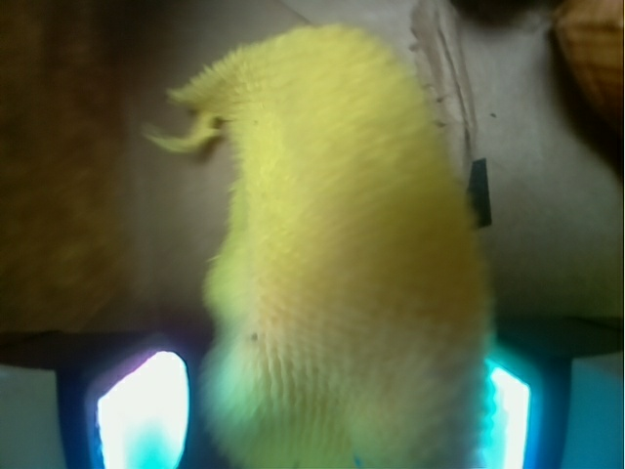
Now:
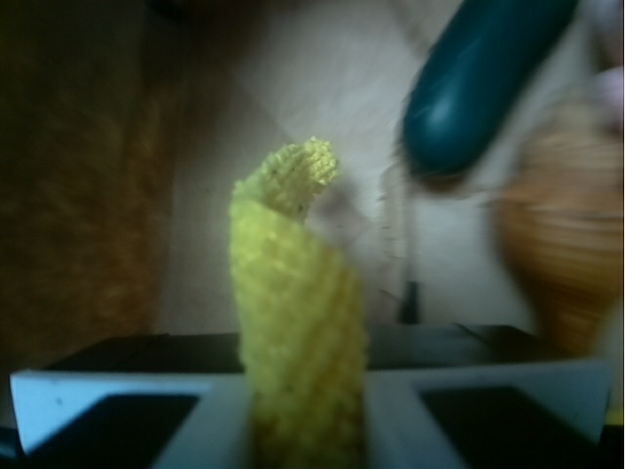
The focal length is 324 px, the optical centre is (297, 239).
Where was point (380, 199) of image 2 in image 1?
[413, 46]
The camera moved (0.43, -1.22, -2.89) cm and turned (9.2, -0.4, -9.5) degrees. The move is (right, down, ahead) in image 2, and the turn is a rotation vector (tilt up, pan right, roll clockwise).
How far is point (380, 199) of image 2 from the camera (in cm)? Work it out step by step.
Match in image 1: (413, 46)
Lens distortion: too large to triangulate
Depth by eye ≈ 9.7 cm
